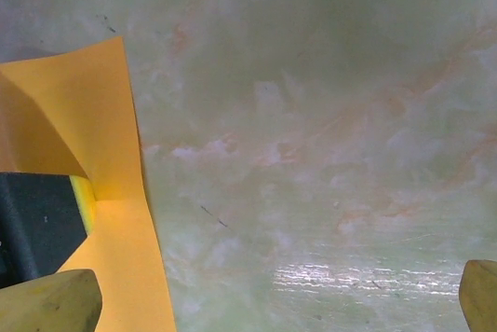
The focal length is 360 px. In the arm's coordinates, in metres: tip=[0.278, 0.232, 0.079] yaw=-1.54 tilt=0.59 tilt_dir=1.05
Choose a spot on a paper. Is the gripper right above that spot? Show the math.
Paper: pixel (53, 115)
Where the gripper would land: (357, 208)
Gap right in the picture ≈ -0.203 m
Gap up in the picture ≈ 0.037 m
Picture right, in the arm's axes = (cos(yaw), sin(yaw)) = (cos(-1.54), sin(-1.54)) = (0.031, -1.000)
Picture up, in the arm's axes = (-sin(yaw), cos(yaw)) = (1.000, 0.031)
Move = gap right × picture right + gap up × picture up = -0.203 × (0.031, -1.000) + 0.037 × (1.000, 0.031) = (0.031, 0.204) m
Target = tip + move = (0.278, 0.232) + (0.031, 0.204) = (0.309, 0.436) m
Length of the move = √(0.031² + 0.204²) = 0.206 m
Lined up (within 0.02 m)? 0.206 ≥ 0.02, so no
